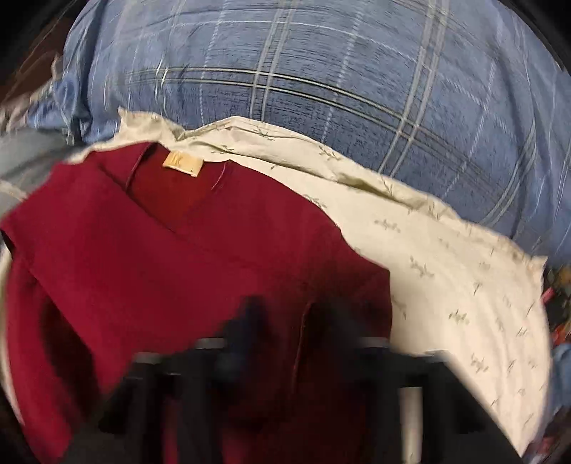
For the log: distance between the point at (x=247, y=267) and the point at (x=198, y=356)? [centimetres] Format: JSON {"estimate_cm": 8.8}
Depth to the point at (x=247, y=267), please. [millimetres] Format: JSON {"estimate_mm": 152}
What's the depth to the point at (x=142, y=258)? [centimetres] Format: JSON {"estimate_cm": 13.6}
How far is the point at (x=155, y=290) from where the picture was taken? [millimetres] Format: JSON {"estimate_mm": 125}
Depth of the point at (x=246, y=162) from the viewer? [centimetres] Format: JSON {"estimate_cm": 22.4}
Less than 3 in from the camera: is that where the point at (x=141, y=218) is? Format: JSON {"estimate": false}
